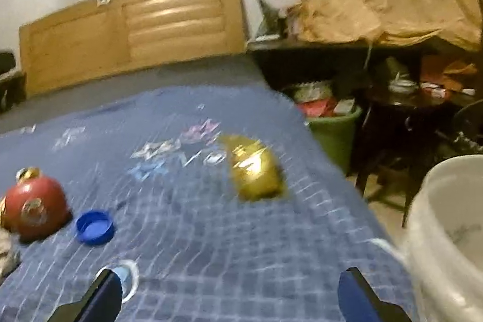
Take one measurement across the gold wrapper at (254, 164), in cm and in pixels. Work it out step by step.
Physical size ≈ 5.0 cm
Edge pixels: (230, 172), (277, 157)
Size in the image = √((277 − 230)² + (172 − 157)²) = 49 px
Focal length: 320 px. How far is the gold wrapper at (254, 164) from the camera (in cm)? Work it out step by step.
Distance from the camera = focal length × physical size / size in the image = 320 × 5.0 / 49 = 32.7 cm
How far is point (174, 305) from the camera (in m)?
0.18
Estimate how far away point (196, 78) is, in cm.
123.7
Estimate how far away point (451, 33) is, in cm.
92.5
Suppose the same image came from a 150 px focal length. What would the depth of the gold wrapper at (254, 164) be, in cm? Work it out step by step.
Distance from the camera = focal length × physical size / size in the image = 150 × 5.0 / 49 = 15.3 cm
